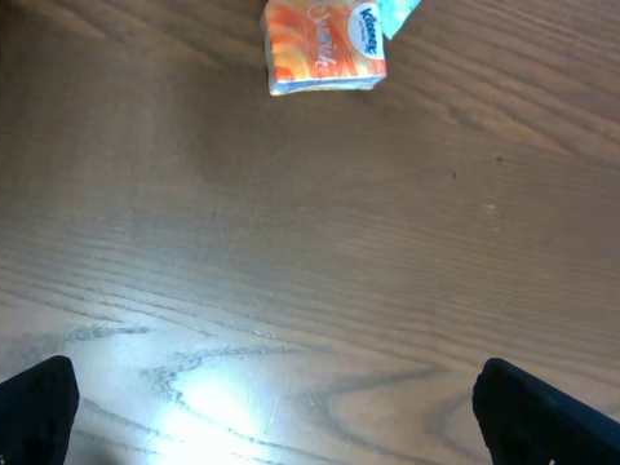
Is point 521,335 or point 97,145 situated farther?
point 521,335

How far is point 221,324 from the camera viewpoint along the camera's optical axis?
0.286 meters

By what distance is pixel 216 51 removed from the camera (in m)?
0.271

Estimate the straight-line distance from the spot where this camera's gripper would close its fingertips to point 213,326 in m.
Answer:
0.201

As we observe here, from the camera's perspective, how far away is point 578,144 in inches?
13.66

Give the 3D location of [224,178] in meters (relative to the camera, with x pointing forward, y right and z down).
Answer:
(0.279, -0.058, -0.036)

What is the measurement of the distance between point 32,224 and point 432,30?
0.303 metres

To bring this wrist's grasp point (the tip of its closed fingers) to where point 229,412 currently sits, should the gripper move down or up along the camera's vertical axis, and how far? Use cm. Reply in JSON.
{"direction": "down", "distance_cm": 9.4}

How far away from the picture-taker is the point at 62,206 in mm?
254

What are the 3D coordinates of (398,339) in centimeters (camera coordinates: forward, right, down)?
(32.1, 6.5, 8.0)

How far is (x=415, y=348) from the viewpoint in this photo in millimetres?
325

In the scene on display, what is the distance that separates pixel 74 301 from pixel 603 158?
412 millimetres

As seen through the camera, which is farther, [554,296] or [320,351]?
[554,296]

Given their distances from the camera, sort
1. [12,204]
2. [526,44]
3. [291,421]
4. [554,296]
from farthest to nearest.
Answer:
[554,296]
[526,44]
[291,421]
[12,204]

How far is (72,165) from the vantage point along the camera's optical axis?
25.4cm

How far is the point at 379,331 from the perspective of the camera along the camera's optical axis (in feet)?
1.038

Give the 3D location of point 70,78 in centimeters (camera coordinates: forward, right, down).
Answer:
(25.0, -15.0, -9.7)

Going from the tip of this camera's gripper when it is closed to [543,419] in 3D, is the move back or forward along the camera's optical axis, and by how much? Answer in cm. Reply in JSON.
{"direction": "back", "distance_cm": 1.7}

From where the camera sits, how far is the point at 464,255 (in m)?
0.329

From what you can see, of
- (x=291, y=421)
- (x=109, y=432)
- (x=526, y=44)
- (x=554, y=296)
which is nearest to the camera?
(x=109, y=432)

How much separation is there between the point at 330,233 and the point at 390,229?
0.151 ft

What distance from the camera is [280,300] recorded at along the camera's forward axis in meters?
0.295

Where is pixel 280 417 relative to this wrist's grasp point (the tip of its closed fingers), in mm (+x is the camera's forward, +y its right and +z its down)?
(207, -12, 100)

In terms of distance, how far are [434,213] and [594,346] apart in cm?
18.5

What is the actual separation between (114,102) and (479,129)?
0.852 ft

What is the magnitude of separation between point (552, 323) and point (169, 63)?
0.350m

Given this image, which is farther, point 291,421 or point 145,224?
point 291,421
